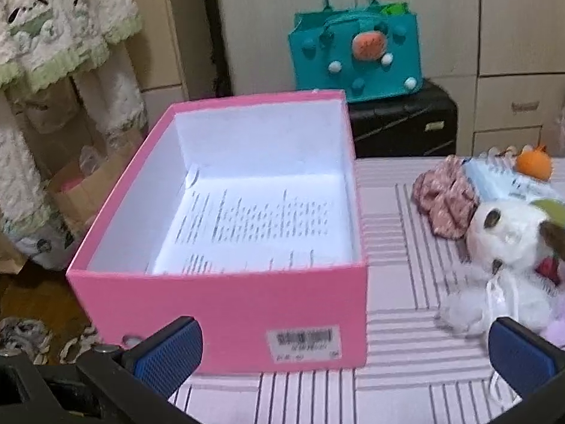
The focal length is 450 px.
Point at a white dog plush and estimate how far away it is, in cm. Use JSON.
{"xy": [510, 230], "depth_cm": 34.5}
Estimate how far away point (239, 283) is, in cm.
26.6
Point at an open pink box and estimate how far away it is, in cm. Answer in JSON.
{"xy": [239, 308], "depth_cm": 27.9}
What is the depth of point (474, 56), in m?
1.211
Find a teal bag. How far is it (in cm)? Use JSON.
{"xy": [356, 47], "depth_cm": 94.2}
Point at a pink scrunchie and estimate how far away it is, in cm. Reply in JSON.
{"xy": [441, 197], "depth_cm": 44.4}
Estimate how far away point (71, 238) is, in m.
1.148
